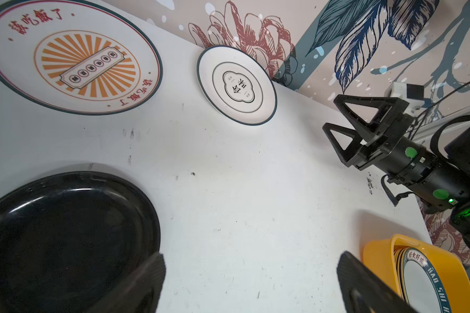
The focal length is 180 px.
> How far must the jaws travel forward to reach the level of the black plate at pixel [77, 230]?
74 mm
> Identify whether the black plate at pixel [77, 230] is left or right of the gripper in the image.
left
